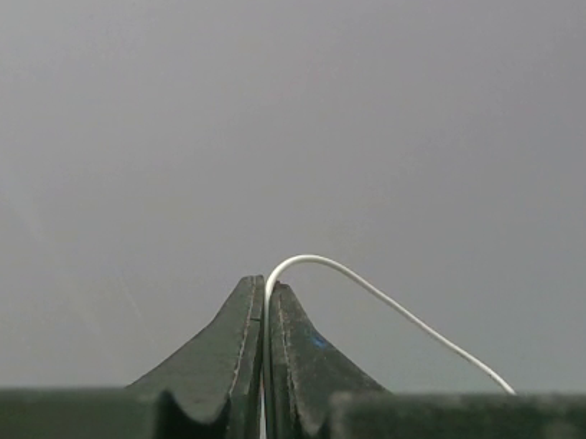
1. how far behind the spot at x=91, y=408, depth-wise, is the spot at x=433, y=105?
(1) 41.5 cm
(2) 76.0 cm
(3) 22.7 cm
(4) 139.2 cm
(1)
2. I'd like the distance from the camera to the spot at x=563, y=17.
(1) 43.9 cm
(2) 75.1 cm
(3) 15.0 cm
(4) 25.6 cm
(1)
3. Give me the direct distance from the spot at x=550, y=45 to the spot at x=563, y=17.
2.2 cm
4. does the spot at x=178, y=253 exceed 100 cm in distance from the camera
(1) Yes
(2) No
(2)
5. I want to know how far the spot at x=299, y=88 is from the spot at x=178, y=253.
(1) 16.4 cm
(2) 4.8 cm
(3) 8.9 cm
(1)
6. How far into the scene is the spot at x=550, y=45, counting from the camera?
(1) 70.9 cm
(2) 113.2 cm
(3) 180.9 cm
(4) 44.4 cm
(4)
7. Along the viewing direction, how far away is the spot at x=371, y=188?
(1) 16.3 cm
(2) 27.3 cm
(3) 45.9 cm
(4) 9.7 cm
(3)
